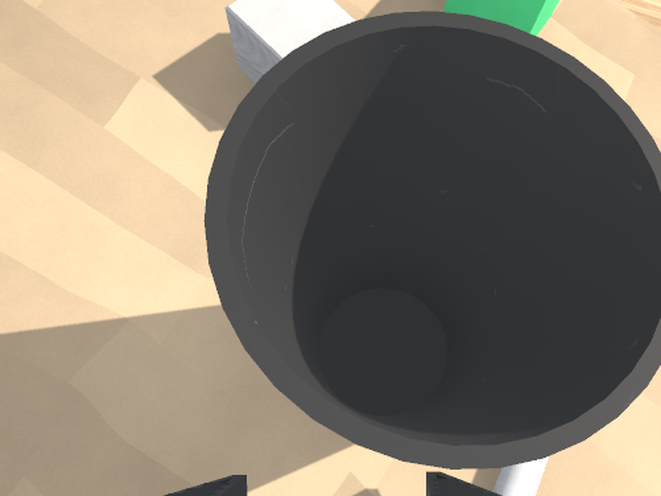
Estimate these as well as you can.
From the end effector fingertips to the surface at column 160, row 37 it is 18.5cm.
For the fingertips to be even with the block near column 279, row 25, the arm must advance 3.8cm.
In the end effector frame, the vertical misalignment between the approach axis and the cup is 7.5cm up.
To bring the fingertips to the surface at column 99, row 310, the gripper must move 8.2cm left, 5.1cm up and 2.2cm forward.
